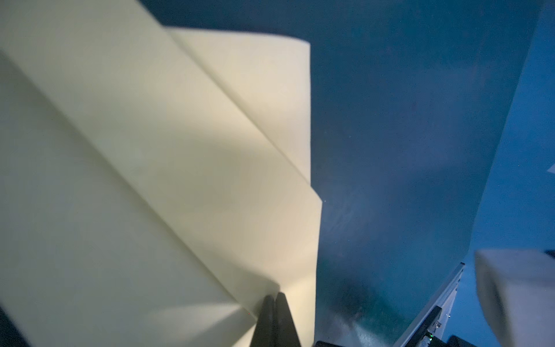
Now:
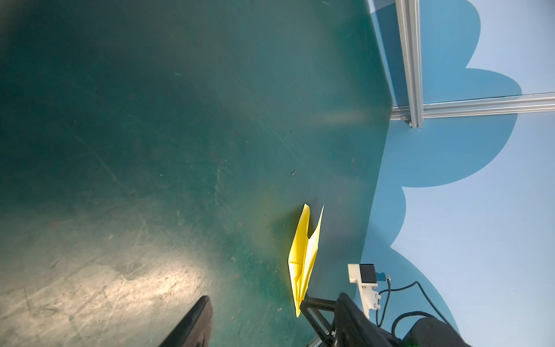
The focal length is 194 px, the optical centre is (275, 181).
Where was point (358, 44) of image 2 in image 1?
out of view
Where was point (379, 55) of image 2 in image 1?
out of view
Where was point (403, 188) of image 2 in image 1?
out of view
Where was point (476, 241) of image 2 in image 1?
out of view
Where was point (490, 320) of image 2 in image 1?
out of view
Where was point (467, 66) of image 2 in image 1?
out of view
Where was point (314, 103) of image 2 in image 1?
out of view
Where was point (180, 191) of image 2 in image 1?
out of view
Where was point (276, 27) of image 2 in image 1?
out of view
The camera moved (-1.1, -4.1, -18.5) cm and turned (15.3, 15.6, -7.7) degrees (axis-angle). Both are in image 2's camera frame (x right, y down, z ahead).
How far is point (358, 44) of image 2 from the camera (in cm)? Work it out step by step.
Same point in image 1: out of view, so can't triangulate
Depth ≈ 43.0 cm
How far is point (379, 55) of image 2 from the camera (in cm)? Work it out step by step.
Same point in image 1: out of view, so can't triangulate
Depth ≈ 55.0 cm
